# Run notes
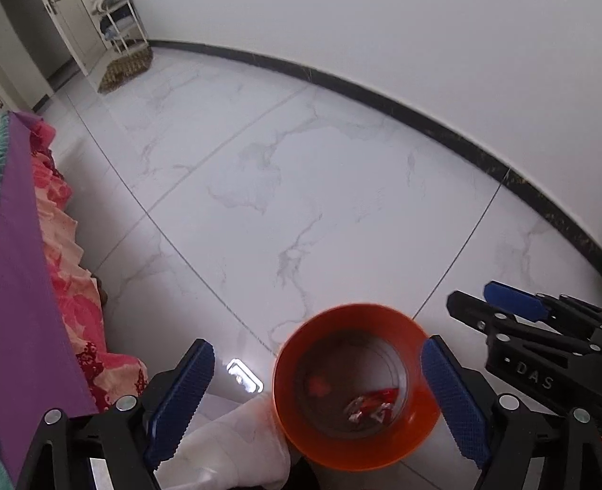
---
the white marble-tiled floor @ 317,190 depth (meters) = 0.787
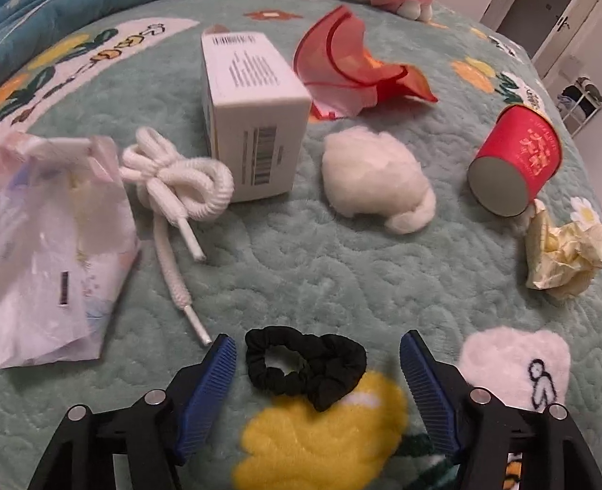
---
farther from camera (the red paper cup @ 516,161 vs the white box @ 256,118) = red paper cup
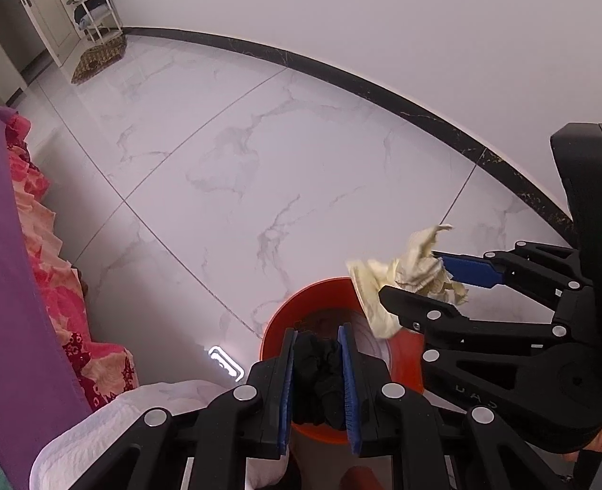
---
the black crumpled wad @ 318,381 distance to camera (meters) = 0.096
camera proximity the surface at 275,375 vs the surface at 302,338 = surface at 275,375
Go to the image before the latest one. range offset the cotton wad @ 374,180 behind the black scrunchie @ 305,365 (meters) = 0.041
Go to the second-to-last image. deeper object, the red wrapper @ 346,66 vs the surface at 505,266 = red wrapper @ 346,66
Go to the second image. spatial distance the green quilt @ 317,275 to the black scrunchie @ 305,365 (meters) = 0.047
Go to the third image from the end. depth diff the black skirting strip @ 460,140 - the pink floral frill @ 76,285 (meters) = 0.275
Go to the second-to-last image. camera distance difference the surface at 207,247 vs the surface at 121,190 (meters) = 0.023
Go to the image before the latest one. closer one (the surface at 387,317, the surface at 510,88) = surface at 387,317
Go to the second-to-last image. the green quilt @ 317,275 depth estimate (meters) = 0.142
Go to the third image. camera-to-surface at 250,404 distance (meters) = 0.071
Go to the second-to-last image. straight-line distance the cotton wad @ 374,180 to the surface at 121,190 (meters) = 0.129
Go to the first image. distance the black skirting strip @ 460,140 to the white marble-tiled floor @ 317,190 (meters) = 0.472
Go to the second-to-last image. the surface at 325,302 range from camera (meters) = 0.136
